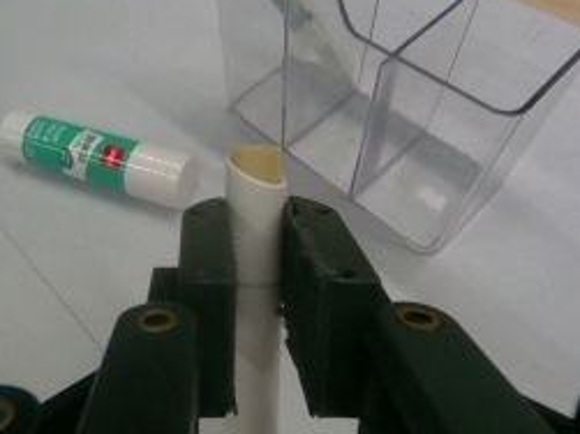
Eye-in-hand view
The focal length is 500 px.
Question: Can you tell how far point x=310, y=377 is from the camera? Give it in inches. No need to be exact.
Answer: 3 inches.

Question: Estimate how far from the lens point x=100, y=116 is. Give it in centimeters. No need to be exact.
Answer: 26 centimeters.

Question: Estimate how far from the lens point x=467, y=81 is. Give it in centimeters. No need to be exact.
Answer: 22 centimeters.

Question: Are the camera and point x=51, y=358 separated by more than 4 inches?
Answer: Yes.

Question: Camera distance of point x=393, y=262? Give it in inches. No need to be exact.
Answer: 9 inches.

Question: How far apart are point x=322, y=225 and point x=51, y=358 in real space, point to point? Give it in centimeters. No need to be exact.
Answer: 15 centimeters.

